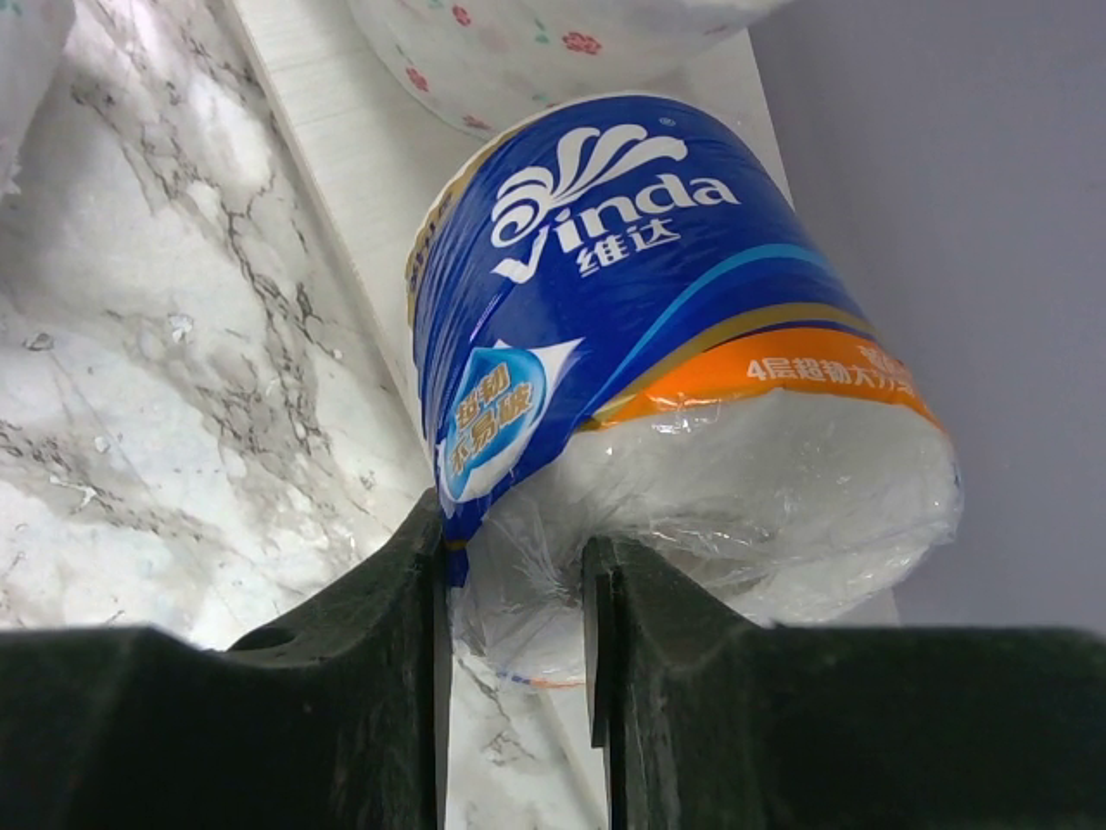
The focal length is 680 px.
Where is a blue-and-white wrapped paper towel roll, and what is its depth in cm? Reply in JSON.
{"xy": [640, 294], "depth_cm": 10.9}
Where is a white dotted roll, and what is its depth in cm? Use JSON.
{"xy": [538, 42], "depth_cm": 17.0}
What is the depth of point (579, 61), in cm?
17.4
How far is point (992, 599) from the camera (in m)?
0.378
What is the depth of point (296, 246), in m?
0.278
